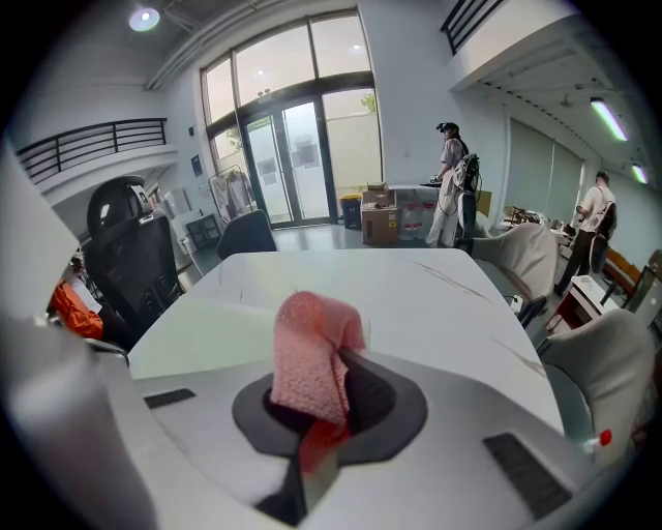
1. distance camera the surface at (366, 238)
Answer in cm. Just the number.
219.4
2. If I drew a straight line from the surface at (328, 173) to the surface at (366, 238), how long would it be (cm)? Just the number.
153.1
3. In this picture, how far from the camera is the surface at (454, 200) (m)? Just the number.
1.454
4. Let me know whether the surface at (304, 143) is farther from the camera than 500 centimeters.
No.
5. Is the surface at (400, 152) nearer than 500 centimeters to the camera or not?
Yes.
